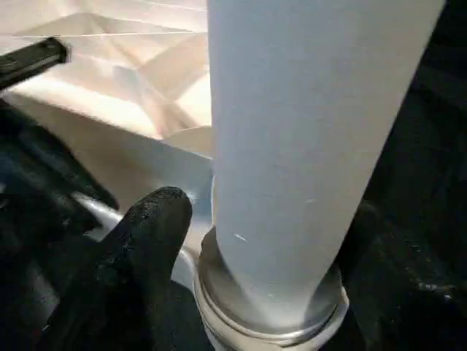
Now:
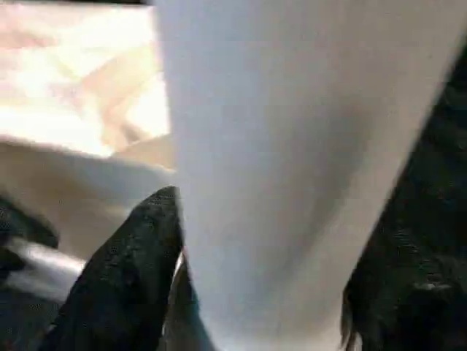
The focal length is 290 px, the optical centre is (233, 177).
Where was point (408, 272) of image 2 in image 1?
on the gripper
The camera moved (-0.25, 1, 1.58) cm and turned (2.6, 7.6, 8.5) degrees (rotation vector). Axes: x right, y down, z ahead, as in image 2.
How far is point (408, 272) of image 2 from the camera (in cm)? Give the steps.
In image 1: it moves with the camera, so can't triangulate
Estimated depth ≈ 6.3 cm
